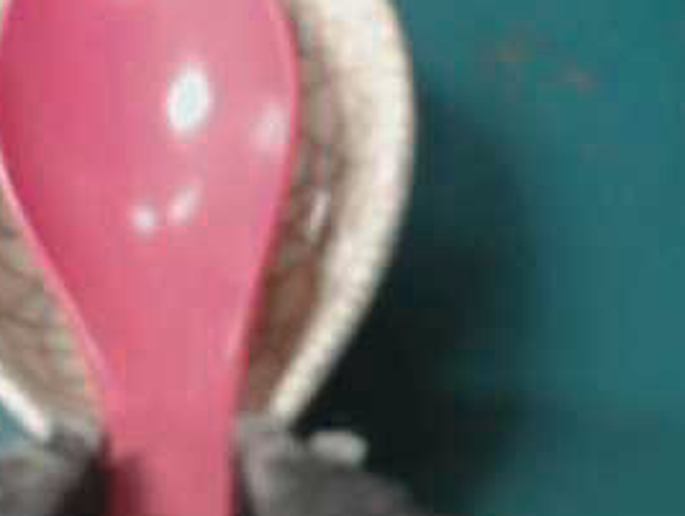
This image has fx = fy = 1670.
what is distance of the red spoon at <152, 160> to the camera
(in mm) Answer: 186 millimeters
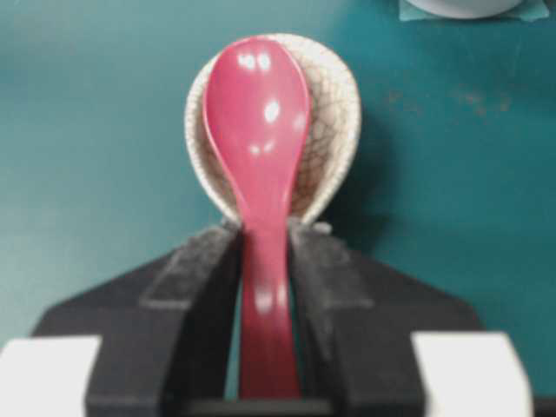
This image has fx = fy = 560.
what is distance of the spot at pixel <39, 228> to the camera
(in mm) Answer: 213 millimeters
